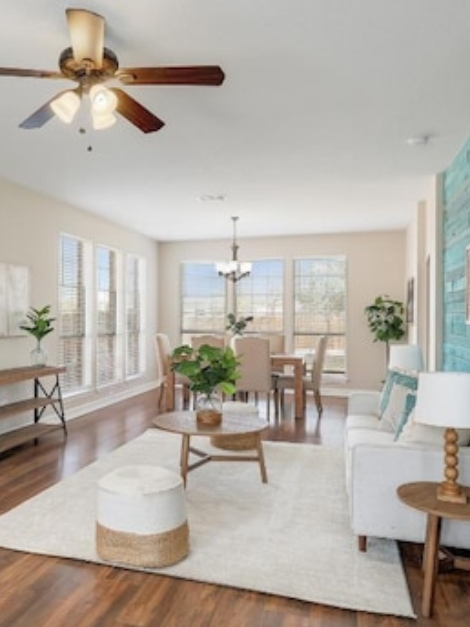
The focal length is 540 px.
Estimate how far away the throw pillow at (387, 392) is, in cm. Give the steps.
Edges: (392, 369), (379, 416)
Actual size ~ 36.2 cm
Apparent size = sqrt((392 - 379)**2 + (416 - 369)**2) = 49 px
Depth = focal length * actual size / apparent size = 540 * 36.2 / 49 = 398.9 cm
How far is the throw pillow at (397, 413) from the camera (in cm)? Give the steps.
Edges: (406, 387), (386, 432)
Actual size ~ 33.6 cm
Apparent size = sqrt((406 - 386)**2 + (432 - 387)**2) = 49 px
Depth = focal length * actual size / apparent size = 540 * 33.6 / 49 = 370.3 cm
